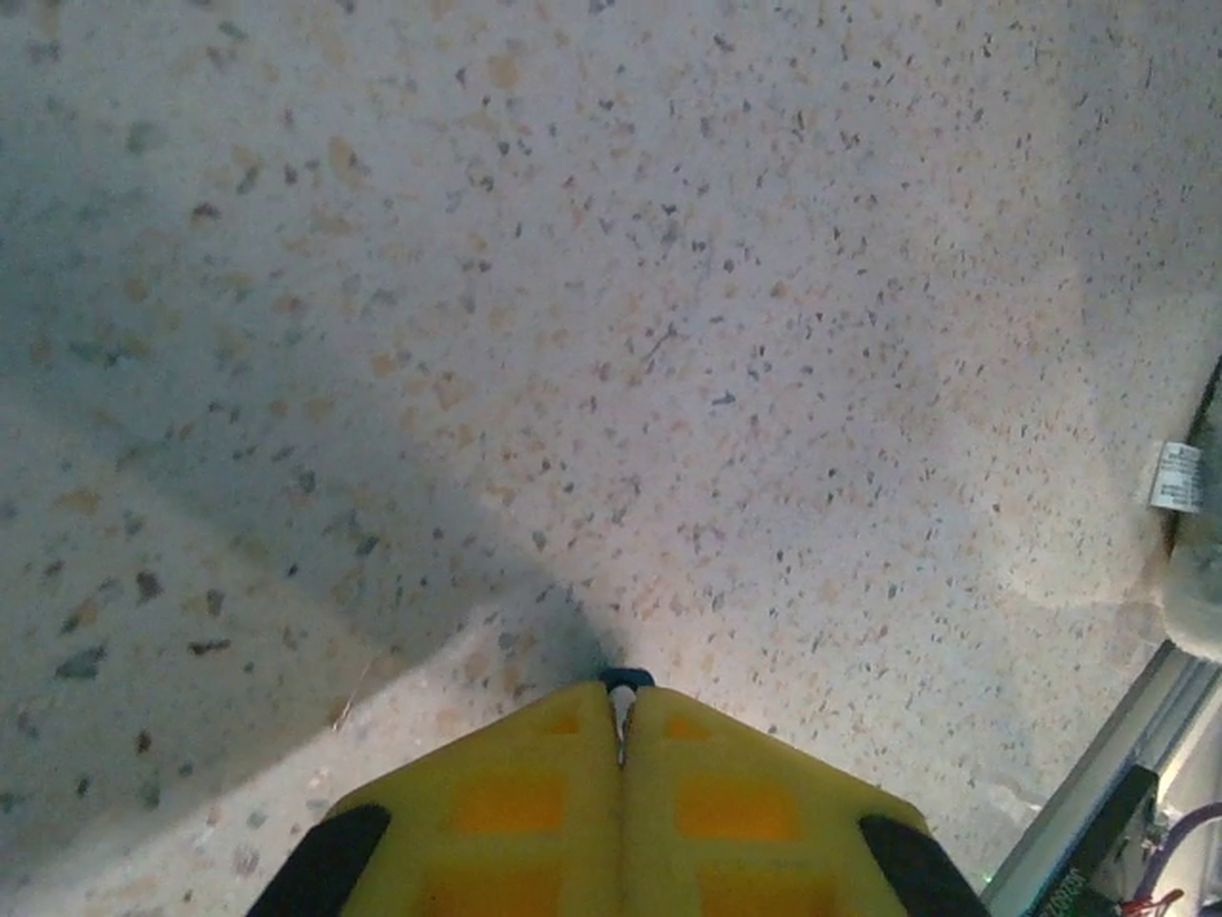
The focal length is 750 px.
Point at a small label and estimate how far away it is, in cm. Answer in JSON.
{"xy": [1177, 478], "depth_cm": 29.0}
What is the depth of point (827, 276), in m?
0.141
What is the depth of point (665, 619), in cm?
13.2
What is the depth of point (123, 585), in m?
0.079
